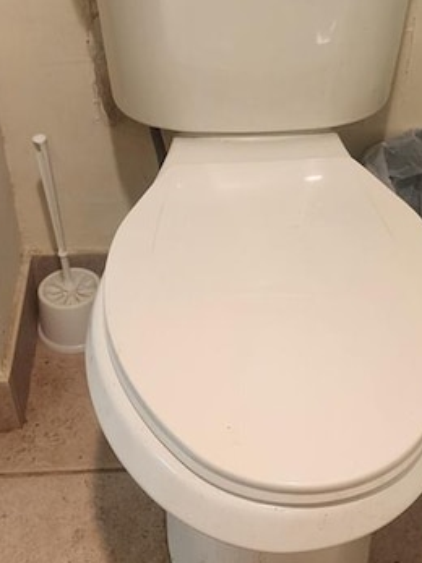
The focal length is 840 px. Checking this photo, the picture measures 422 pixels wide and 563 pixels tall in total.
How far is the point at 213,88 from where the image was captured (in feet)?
3.35

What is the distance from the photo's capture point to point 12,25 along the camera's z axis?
1163mm

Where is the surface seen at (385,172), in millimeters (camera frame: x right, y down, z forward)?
(268, -168, 1264)

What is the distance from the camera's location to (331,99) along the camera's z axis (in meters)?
1.04

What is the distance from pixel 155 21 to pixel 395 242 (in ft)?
1.27

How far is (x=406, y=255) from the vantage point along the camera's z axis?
877 mm

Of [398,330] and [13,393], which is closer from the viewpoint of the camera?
[398,330]

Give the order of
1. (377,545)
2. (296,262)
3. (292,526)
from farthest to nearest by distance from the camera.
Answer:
(377,545) → (296,262) → (292,526)

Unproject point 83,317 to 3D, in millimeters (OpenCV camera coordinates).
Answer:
(-207, 56, 1376)

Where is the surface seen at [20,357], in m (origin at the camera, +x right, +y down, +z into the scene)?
(-0.29, 0.11, 1.30)

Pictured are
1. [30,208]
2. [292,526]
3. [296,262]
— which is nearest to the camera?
[292,526]

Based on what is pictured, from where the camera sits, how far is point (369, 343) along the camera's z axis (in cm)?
79

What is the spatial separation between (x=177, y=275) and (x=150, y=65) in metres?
0.31

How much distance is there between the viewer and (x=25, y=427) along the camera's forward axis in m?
1.29

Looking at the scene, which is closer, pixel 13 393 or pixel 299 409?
pixel 299 409

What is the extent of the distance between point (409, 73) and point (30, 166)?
60 cm

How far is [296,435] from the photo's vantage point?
0.72 m

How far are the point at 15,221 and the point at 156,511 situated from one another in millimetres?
520

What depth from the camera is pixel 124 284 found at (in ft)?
2.80

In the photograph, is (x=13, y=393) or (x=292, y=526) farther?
(x=13, y=393)

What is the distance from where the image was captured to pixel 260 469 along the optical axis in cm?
70

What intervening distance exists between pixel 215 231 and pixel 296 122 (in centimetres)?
22

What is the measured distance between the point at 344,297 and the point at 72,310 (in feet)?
2.10
